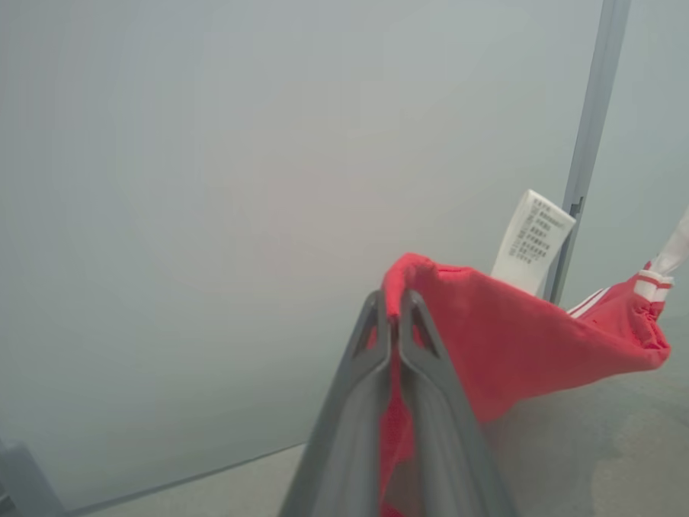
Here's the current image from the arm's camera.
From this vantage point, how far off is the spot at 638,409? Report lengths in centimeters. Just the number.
31.2
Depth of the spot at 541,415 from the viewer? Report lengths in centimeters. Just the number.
31.5
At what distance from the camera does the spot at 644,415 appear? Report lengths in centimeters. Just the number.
30.5
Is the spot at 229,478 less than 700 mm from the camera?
yep
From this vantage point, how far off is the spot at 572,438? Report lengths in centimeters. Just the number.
29.0
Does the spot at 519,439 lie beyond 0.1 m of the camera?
yep
